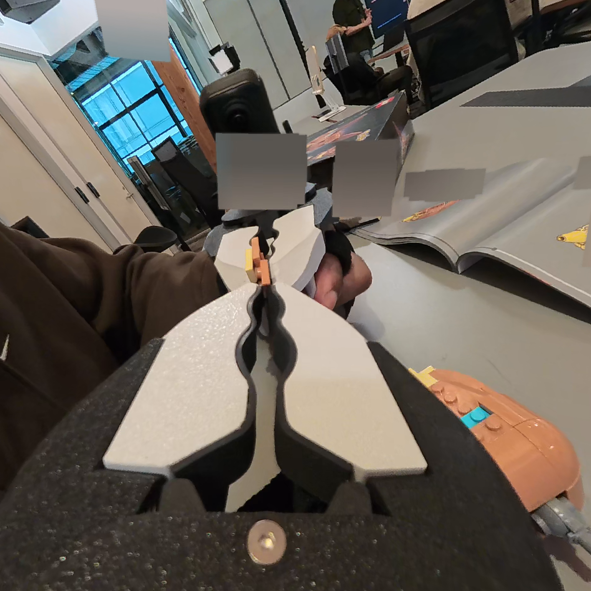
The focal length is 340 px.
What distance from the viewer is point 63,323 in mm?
317

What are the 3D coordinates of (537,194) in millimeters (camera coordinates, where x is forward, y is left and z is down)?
(299, -196, -81)

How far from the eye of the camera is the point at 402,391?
8.3cm

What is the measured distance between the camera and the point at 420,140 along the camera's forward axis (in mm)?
615

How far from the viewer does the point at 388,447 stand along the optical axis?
69mm

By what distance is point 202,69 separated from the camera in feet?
16.212

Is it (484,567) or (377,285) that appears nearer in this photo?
(484,567)

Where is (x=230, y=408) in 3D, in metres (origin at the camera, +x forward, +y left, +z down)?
(0.073, 0.015, 0.026)

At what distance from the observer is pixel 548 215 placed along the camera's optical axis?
25.3cm

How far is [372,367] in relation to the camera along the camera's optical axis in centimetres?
8.9

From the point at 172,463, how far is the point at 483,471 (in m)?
0.060

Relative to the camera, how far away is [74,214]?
280.7 cm

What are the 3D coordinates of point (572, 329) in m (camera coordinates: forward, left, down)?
(0.205, -0.155, 0.021)

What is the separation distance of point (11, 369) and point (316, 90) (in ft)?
7.426

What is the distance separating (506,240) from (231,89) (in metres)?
0.211

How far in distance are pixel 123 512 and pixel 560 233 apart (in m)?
0.279

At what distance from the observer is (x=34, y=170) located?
257.1cm

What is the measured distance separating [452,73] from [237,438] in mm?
2479

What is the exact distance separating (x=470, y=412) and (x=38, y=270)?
15.29 inches
